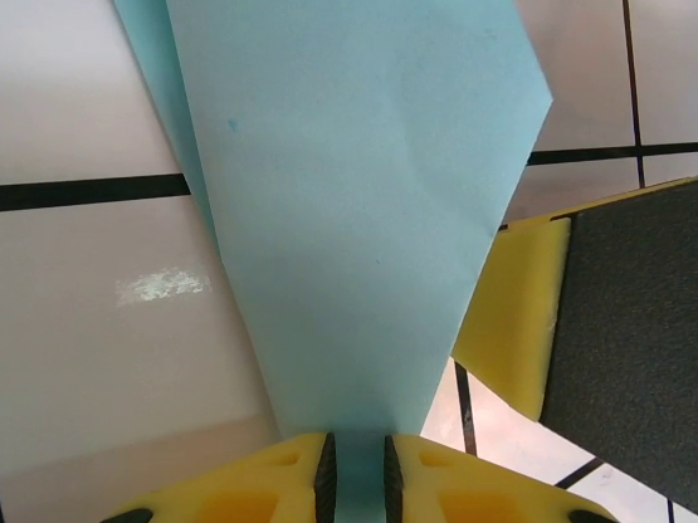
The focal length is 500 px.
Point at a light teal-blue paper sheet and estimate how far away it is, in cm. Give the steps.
Position in the image: (369, 103)
Opposite edges: (229, 276), (525, 161)
Apparent span = √((525 − 229)² + (276 − 161)²) = 318 px
Physical span ≈ 6.2 cm
Depth = focal length × physical span ÷ apparent span = 500 × 6.2 ÷ 318 = 9.7 cm
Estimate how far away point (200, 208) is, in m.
0.092
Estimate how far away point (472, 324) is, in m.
0.100
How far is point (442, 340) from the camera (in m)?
0.101
